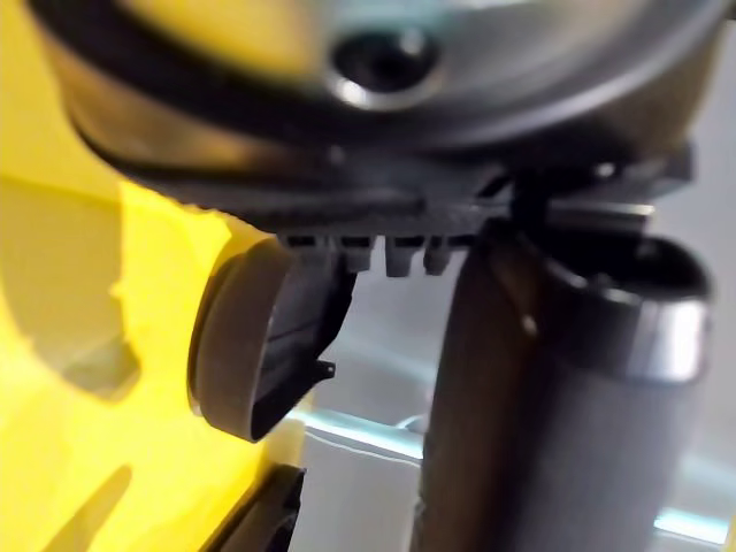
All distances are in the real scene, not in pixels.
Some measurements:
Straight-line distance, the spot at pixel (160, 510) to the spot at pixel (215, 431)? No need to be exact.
5 centimetres
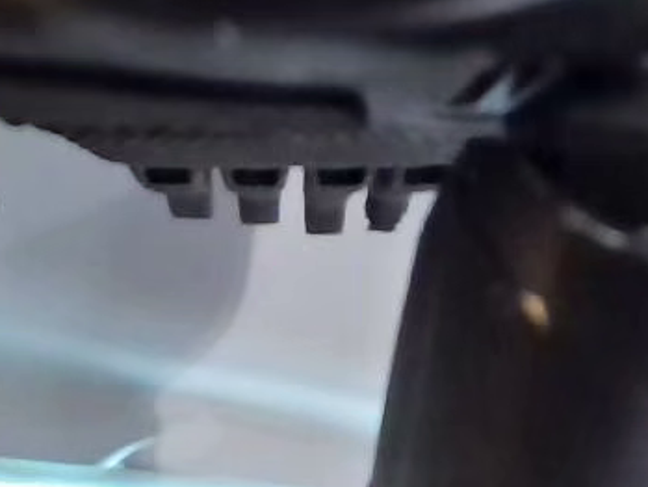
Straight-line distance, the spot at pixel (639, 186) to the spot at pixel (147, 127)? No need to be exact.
5 centimetres
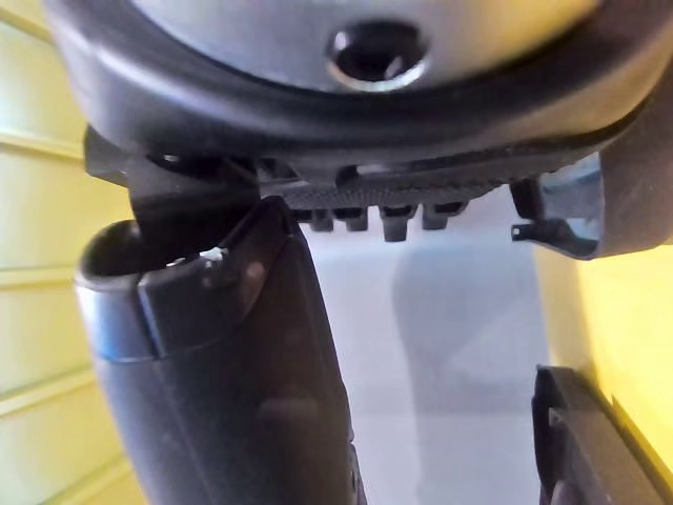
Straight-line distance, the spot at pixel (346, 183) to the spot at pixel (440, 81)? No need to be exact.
3 centimetres
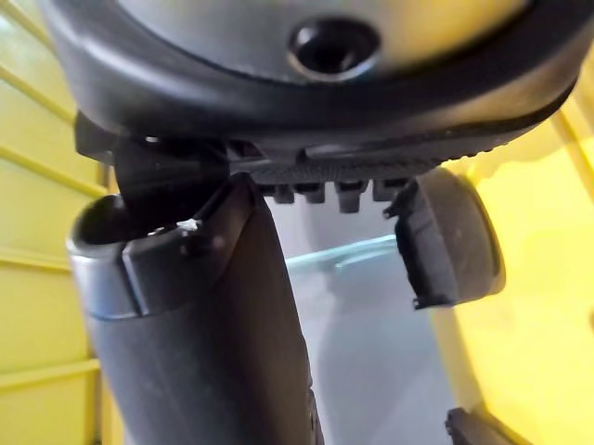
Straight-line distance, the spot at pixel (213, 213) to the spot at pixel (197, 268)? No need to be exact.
1 centimetre
